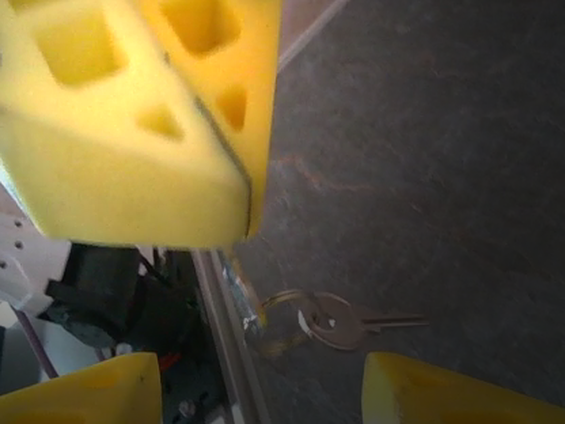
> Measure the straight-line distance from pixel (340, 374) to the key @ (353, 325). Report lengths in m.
0.036
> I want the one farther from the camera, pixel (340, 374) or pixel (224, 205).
pixel (340, 374)
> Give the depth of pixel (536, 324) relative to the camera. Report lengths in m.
0.315
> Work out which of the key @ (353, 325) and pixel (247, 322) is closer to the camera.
key @ (353, 325)
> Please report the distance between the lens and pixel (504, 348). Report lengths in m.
0.321
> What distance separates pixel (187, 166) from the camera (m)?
0.067
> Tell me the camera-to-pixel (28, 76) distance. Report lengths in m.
0.064
